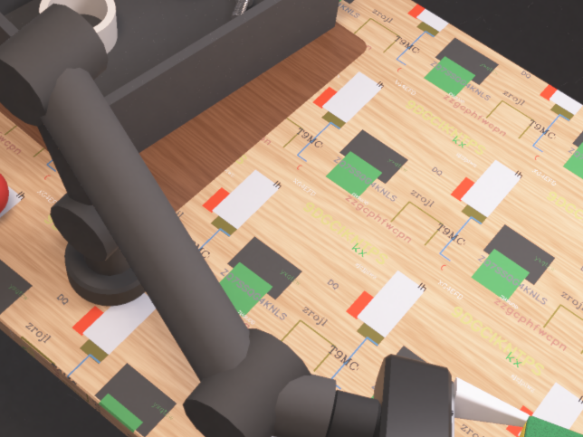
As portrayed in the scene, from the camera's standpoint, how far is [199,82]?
1256mm

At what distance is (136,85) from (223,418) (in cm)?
47.4

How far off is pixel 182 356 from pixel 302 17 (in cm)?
47.7

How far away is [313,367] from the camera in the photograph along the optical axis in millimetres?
1130

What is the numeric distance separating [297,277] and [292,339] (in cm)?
8.0

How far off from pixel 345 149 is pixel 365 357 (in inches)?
11.27

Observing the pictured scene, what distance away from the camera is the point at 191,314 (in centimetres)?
86.5

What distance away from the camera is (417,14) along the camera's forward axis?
4.718ft

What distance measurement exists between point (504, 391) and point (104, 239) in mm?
464

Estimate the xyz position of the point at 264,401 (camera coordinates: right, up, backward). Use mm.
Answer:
(-22, -149, -845)

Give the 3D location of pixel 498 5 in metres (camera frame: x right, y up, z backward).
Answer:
(0.543, 0.558, -2.723)

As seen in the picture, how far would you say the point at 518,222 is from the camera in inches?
49.63

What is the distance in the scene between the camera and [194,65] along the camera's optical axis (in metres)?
1.221

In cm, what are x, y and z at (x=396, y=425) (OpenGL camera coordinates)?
(8.6, -17.1, -85.2)

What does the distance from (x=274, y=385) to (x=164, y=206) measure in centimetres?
18.1

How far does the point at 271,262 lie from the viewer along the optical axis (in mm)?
1198

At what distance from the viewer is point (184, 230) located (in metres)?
0.898

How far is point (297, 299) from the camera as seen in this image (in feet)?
3.852
